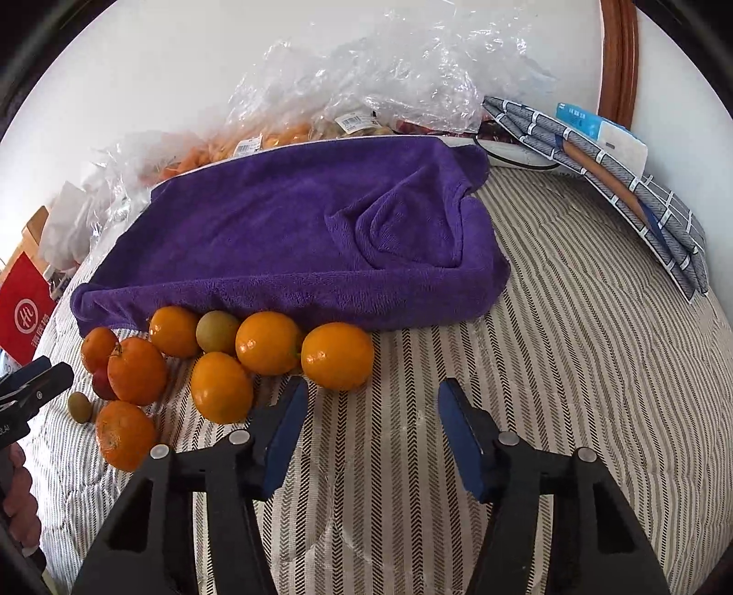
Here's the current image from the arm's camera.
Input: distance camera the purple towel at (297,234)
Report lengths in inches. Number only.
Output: 8.0
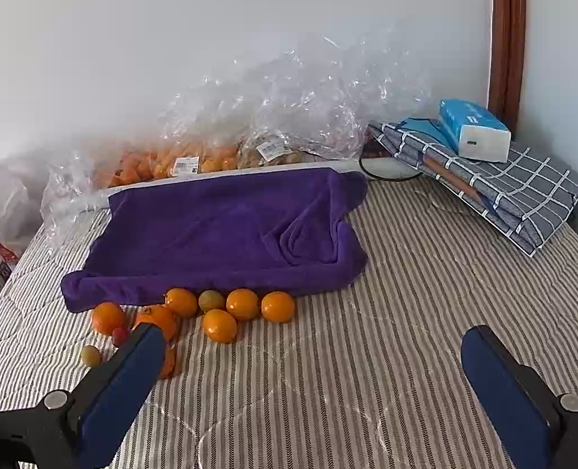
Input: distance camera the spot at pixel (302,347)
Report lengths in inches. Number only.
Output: 12.6
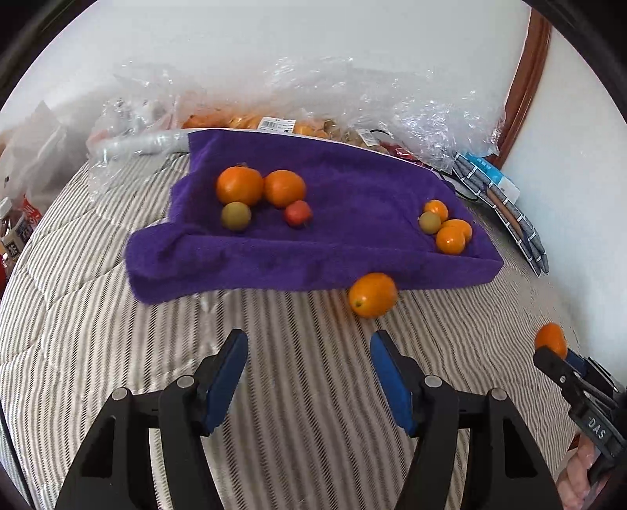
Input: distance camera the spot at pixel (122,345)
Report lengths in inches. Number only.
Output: 4.4
